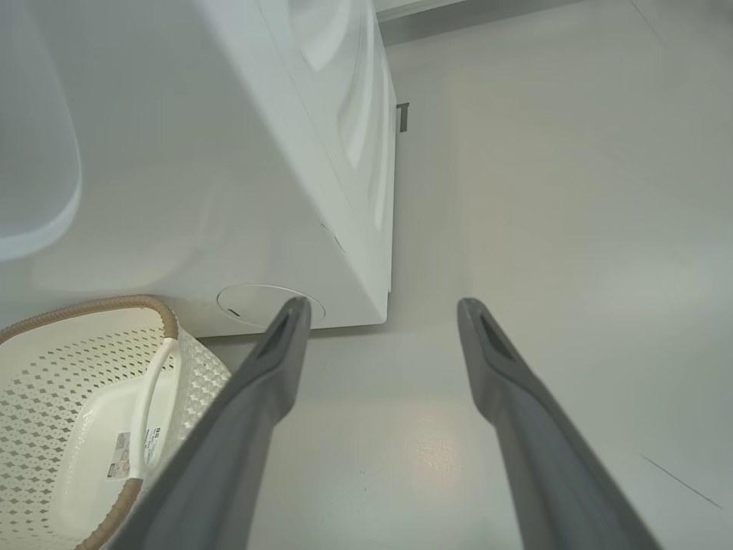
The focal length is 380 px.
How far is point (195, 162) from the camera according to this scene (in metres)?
0.24

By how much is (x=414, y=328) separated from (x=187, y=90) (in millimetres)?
315

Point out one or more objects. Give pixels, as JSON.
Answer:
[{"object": "round hatch", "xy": [270, 302]}]

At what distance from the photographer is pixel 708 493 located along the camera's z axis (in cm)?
26.6

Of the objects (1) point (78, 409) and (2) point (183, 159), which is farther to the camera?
(1) point (78, 409)

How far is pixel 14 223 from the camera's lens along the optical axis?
0.32 m

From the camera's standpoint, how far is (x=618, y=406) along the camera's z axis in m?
0.32

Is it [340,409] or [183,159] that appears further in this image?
[340,409]

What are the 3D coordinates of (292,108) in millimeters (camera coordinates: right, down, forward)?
(-46, -104, 240)

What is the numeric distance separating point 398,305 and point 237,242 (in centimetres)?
21.9

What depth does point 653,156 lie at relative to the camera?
1.585 feet

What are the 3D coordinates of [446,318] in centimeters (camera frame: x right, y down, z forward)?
(9.0, 5.0, 42.4)

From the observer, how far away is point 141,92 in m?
0.20

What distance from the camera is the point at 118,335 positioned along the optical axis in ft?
1.35

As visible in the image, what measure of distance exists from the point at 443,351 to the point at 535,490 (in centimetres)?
34.8

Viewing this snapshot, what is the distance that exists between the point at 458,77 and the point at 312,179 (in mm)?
592

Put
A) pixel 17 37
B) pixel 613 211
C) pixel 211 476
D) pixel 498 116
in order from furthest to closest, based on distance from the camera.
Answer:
pixel 498 116
pixel 613 211
pixel 17 37
pixel 211 476

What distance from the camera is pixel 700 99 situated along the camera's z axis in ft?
1.70
